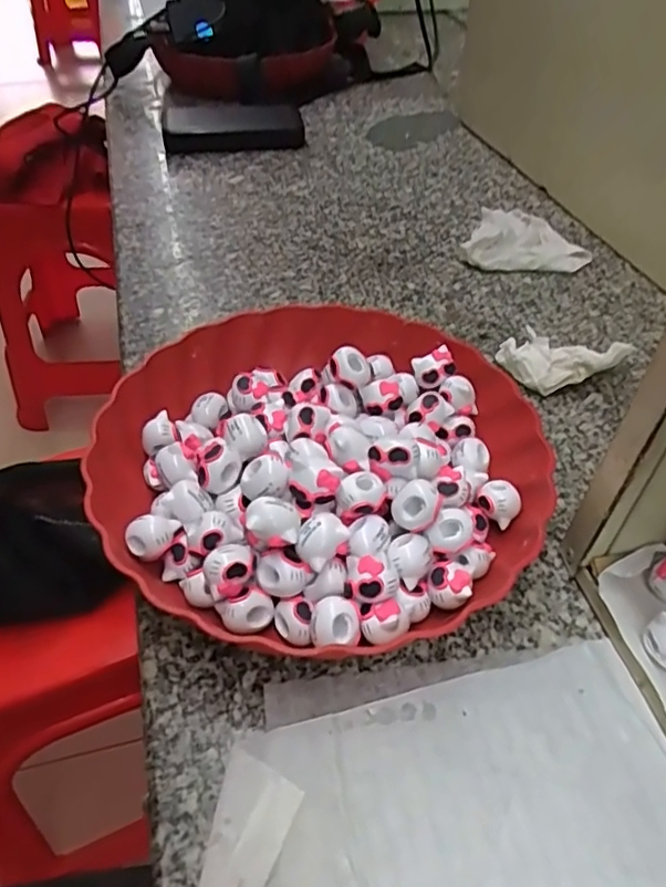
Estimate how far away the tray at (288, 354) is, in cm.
37.6
